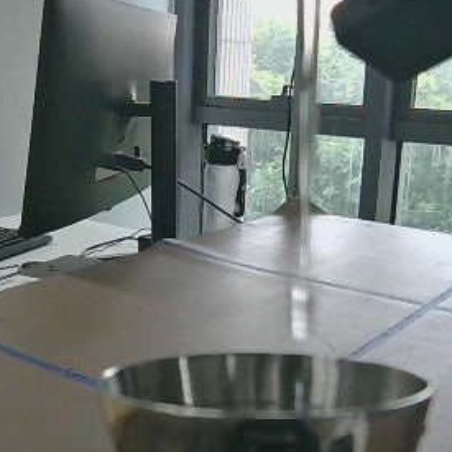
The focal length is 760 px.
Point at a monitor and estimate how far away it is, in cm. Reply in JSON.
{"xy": [104, 50], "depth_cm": 107.3}
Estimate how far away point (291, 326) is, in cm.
79.8
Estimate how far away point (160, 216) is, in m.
1.205
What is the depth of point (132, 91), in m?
1.206
